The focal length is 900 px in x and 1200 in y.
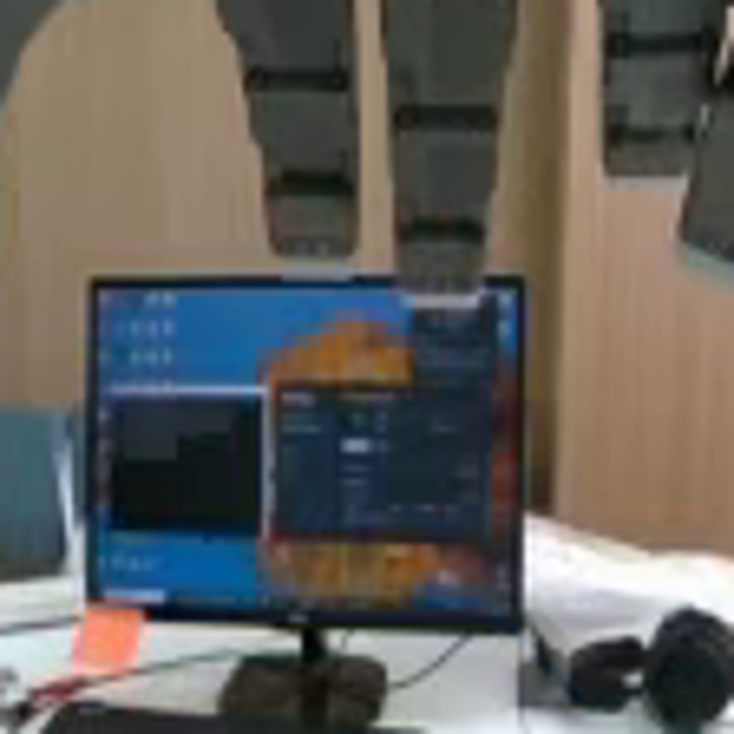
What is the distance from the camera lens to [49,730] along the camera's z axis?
99.4 centimetres

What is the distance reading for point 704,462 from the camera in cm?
263.0

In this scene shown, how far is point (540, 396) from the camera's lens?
2745 mm

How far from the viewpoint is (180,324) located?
1.123m

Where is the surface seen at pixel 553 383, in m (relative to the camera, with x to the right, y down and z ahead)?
(0.557, 0.039, 2.674)

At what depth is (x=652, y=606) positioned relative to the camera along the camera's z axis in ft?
3.723

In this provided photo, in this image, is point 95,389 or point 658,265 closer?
point 95,389

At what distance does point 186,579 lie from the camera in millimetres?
1098

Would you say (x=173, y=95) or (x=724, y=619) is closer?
(x=724, y=619)

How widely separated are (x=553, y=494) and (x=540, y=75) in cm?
96.5

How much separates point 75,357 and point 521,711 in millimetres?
2048

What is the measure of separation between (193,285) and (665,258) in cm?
182.9

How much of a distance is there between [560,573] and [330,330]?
1.228 feet

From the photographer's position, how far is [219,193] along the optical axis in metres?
2.767

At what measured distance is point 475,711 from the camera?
1069 mm

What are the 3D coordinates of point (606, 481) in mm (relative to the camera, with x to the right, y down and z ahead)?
(707, 256, 2620)

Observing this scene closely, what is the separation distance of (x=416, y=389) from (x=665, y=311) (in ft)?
5.682

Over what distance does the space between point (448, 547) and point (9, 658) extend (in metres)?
0.634

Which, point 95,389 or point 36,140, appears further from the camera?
point 36,140

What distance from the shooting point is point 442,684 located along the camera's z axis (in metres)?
1.142

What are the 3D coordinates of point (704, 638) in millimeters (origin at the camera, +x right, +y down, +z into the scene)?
(395, 239, 1016)
